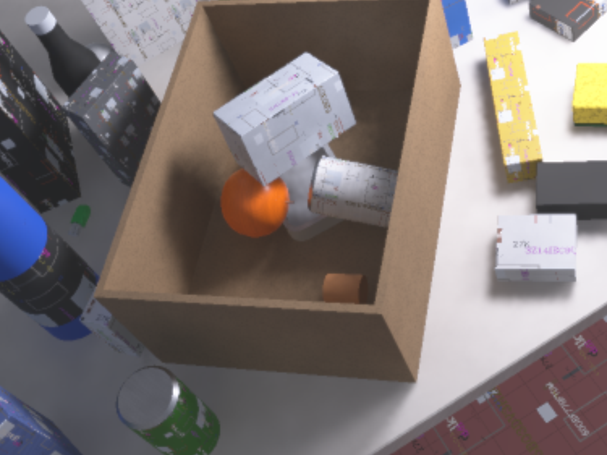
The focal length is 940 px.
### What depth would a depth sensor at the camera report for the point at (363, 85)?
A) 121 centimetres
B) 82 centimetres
A)

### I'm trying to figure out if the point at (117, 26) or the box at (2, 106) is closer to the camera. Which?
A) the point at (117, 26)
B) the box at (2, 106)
B)

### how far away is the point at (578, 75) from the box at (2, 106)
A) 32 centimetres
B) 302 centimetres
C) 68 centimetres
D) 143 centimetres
C)

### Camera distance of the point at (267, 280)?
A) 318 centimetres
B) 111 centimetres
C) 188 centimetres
B)

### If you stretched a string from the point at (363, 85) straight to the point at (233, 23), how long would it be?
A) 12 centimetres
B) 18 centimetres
B)

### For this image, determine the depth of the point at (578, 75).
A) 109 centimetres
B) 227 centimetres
A)

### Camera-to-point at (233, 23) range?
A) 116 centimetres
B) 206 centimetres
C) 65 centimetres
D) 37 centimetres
A)

